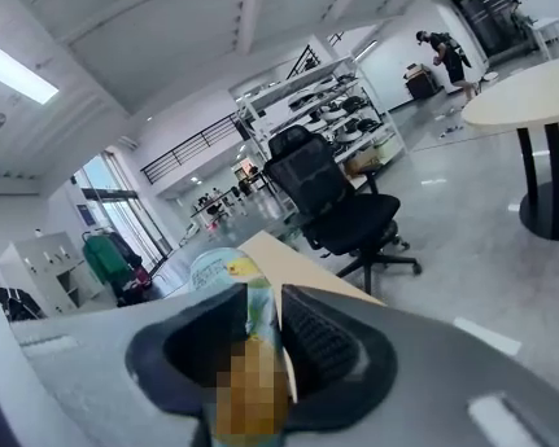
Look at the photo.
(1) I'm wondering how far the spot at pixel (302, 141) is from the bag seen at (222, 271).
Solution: 1.30 m
